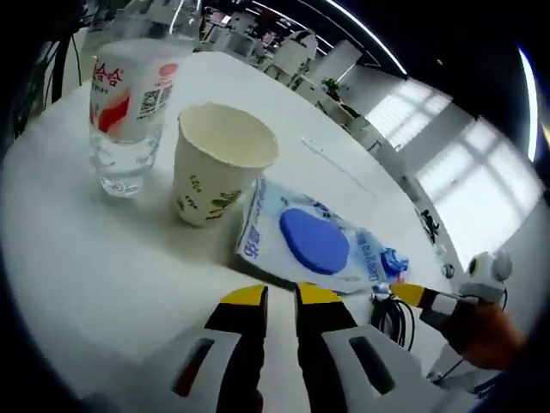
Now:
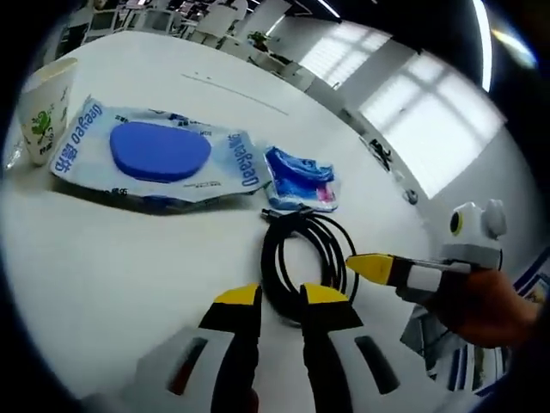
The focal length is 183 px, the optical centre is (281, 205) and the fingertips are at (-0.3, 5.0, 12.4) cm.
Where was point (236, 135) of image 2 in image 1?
[360, 232]
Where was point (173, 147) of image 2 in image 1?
[329, 243]
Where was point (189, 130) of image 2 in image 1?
[331, 223]
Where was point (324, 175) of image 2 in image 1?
[402, 266]
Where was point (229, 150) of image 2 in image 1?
[358, 246]
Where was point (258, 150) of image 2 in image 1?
[378, 251]
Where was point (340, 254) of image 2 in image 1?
[404, 326]
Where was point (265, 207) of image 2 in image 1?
[371, 292]
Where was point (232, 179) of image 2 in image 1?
[364, 275]
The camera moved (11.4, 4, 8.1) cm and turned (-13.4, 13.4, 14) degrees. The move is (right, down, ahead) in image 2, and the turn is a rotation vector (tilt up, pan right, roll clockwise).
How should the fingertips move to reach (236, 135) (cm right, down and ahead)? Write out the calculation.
Same point in image 1: (360, 232)
Lens distortion: too large to triangulate
Depth by eye ≈ 20.7 cm
Right of the camera ≈ -5.4 cm
Down from the camera ≈ -8.6 cm
From the fingertips = (right, down, depth) − fingertips = (-5.4, -8.6, 20.7) − (-0.3, 5.0, 12.4) = (-5.1, -13.6, 8.3) cm
Between the fingers? no
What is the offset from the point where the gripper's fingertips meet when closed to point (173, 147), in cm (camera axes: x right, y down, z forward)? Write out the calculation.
Same point in image 1: (329, 243)
Lens distortion: too large to triangulate
Depth by eye ≈ 14.5 cm
Right of the camera ≈ -10.3 cm
Down from the camera ≈ -5.5 cm
From the fingertips = (right, down, depth) − fingertips = (-10.3, -5.5, 14.5) − (-0.3, 5.0, 12.4) = (-10.0, -10.5, 2.1) cm
Between the fingers? no
